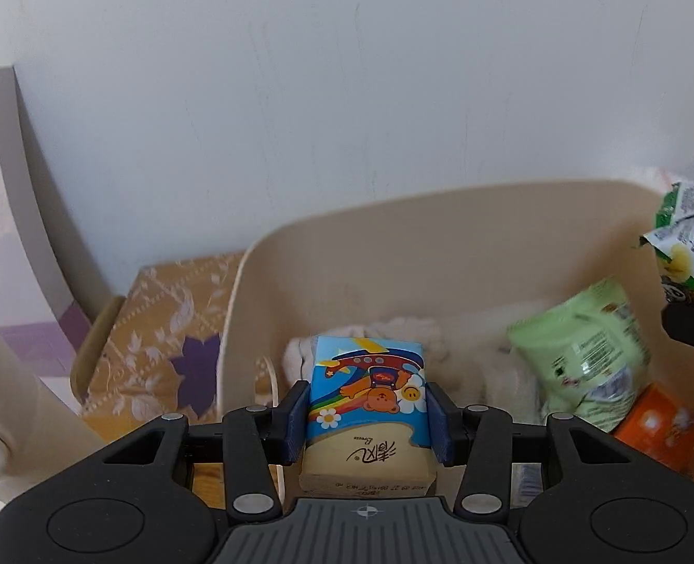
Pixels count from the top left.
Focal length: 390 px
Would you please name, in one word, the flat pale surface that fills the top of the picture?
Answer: Wall
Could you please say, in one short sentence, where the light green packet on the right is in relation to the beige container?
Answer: The light green packet is inside the beige container.
quick q: pixel (x=247, y=403) farther from cam than the small soft tissue pack at (x=367, y=400)?
Answer: Yes.
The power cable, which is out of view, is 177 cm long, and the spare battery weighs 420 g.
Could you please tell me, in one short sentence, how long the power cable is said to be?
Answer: The power cable is 177 cm long.
How far back from the lens is the smooth beige bin at (x=421, y=229)? Answer in a sentence.
Answer: The camera's distance to the smooth beige bin at (x=421, y=229) comes out to 23.0 centimetres.
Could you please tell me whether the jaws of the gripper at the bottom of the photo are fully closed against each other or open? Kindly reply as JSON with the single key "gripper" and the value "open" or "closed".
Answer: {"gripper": "open"}
Looking at this photo, what's the depth of the green pouch at (x=584, y=343)? Answer in a sentence.
Answer: In camera coordinates, the green pouch at (x=584, y=343) has a depth of 17.5 centimetres.
Along the viewing direction, how far away is the spot at (x=662, y=426)? Answer in a sentence.
Answer: The distance from the camera to the spot at (x=662, y=426) is 15.3 centimetres.
